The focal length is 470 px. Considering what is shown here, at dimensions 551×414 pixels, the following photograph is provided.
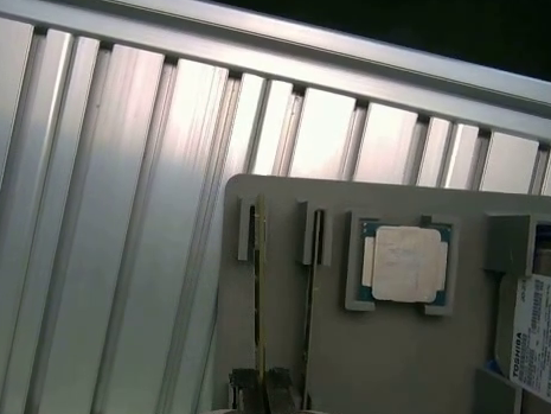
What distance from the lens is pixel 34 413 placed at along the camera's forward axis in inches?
10.29

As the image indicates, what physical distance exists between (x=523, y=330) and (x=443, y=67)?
16.1 centimetres

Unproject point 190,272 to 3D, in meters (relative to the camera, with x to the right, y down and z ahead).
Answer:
(-0.052, 0.040, 0.278)

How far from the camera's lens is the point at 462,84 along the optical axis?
0.302m

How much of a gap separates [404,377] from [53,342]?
0.213 meters

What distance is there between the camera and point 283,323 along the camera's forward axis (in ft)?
0.901

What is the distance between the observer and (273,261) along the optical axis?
0.276 metres

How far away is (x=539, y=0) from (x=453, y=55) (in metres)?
0.266

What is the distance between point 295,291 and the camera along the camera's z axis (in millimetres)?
276

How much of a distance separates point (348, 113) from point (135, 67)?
0.133 metres

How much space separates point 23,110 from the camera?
27.2cm

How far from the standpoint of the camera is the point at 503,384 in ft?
0.862

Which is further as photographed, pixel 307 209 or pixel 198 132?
pixel 198 132

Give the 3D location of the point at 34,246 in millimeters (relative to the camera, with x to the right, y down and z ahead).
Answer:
(-144, 23, 268)

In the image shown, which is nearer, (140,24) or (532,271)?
(532,271)

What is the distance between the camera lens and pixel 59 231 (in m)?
0.270

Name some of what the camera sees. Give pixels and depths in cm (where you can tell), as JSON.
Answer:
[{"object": "square silver processor chip", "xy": [409, 265], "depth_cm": 27.2}, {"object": "grey holder", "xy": [392, 362], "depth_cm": 28.2}, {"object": "ram", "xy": [260, 291]}]
